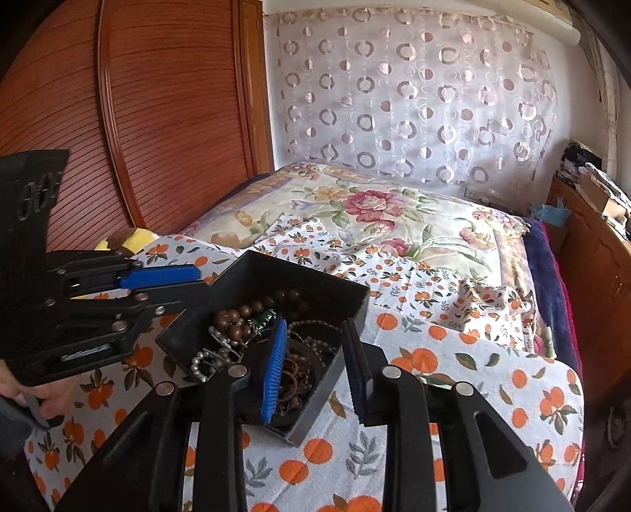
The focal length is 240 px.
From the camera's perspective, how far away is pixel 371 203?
1.020m

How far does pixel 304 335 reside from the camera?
215mm

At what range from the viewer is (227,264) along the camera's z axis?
0.313 meters

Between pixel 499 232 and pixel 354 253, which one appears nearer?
pixel 354 253

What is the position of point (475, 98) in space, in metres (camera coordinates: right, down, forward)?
(1.153, -1.194, 1.129)

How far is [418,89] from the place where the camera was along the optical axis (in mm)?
1305

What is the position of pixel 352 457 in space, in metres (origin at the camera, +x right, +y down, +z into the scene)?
(0.027, 0.139, 0.134)

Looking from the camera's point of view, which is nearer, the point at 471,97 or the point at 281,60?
the point at 471,97

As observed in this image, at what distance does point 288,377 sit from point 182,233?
81.9 cm

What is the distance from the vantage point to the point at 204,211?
1.045 metres

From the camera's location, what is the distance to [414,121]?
1.482 m

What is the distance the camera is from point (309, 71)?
1536 mm

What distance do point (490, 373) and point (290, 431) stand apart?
187 mm

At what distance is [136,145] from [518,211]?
7.921 ft

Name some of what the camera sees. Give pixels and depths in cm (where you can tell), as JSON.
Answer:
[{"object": "wooden wardrobe", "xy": [166, 118], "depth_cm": 68.8}, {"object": "brown bracelet", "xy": [294, 376]}]

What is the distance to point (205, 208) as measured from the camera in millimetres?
1047

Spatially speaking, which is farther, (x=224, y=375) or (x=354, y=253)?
(x=354, y=253)
